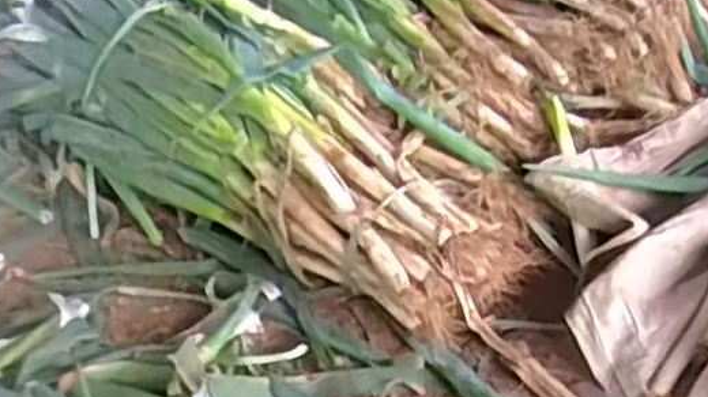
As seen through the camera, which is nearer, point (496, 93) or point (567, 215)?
point (567, 215)

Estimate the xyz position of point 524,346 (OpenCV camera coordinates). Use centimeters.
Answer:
(20.5, 17.7, 112.7)

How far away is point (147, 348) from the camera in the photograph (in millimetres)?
1186

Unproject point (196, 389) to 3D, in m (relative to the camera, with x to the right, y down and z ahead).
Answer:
(-0.178, 0.218, 1.091)

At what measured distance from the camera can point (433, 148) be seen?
130.0 centimetres

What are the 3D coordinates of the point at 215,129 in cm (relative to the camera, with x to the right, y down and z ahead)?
(-18.4, -9.2, 128.3)

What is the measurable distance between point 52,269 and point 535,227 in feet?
2.271

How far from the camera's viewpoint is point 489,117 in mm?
1333

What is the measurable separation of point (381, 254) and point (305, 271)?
0.165 metres

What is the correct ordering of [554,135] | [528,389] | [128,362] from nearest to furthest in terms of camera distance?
[528,389] → [128,362] → [554,135]

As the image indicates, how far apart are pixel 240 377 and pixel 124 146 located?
1.401 ft

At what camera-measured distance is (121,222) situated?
1.439 m

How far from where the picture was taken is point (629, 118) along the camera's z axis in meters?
1.357

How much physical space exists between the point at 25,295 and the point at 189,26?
437 mm

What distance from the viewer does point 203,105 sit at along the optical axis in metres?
1.296

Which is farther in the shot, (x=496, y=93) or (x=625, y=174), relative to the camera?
(x=496, y=93)

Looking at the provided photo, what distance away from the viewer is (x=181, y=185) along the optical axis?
52.65 inches

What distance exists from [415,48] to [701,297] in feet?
1.852

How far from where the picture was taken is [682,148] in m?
1.301

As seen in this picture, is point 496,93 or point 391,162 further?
point 496,93

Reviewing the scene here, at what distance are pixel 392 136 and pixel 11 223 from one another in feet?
2.031

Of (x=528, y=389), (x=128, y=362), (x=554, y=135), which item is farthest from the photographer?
(x=554, y=135)

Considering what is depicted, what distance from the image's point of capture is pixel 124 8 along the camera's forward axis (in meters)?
1.423
